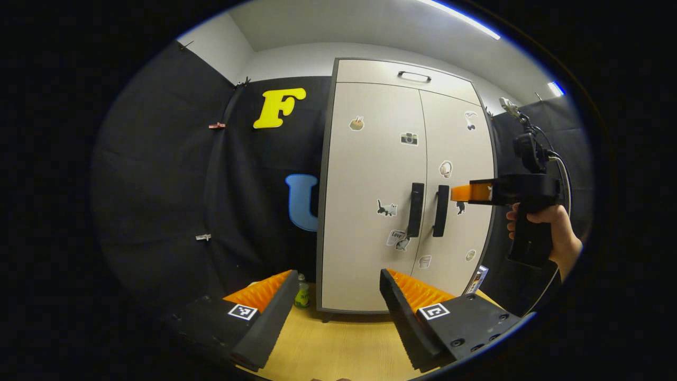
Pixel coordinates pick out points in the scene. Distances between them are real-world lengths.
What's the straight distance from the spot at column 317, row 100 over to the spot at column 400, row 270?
approximately 93.0 cm
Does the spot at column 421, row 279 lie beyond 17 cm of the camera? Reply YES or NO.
YES
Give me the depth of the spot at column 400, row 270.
approximately 40.2 cm
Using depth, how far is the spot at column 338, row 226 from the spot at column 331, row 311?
approximately 36.1 cm
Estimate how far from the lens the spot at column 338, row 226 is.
approximately 40.8 cm
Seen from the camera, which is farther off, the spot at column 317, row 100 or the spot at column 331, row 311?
the spot at column 317, row 100
